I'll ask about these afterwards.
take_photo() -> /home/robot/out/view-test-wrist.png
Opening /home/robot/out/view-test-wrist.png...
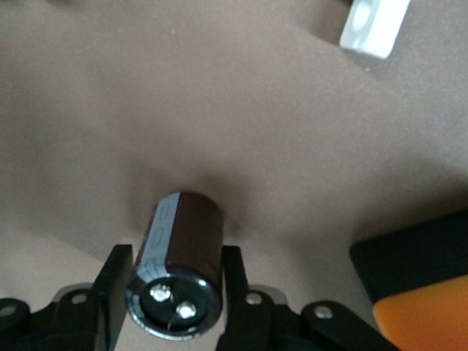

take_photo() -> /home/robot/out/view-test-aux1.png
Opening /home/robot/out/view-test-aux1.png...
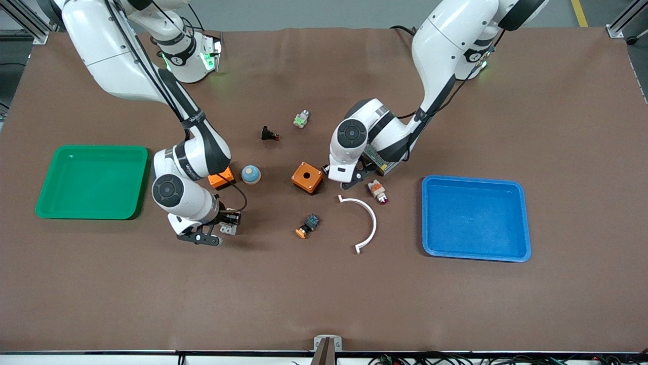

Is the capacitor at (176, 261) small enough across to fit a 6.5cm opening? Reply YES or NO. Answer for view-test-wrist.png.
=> YES.
